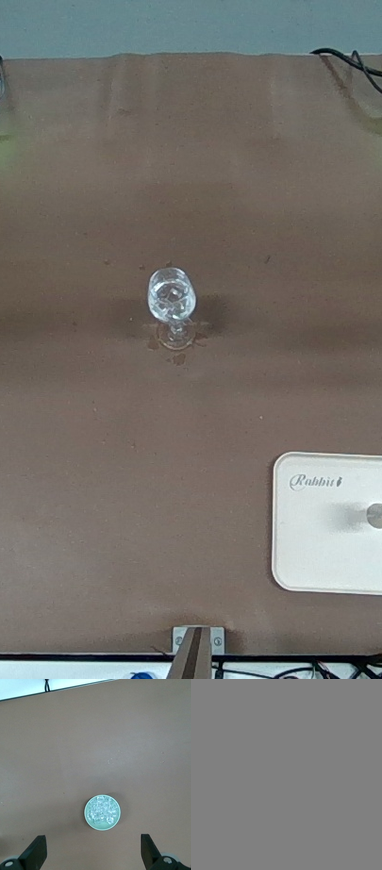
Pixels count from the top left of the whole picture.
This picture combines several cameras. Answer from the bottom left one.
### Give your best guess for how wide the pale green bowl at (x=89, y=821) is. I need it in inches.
approximately 5.3in

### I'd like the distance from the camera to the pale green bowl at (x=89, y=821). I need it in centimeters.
approximately 60.6cm

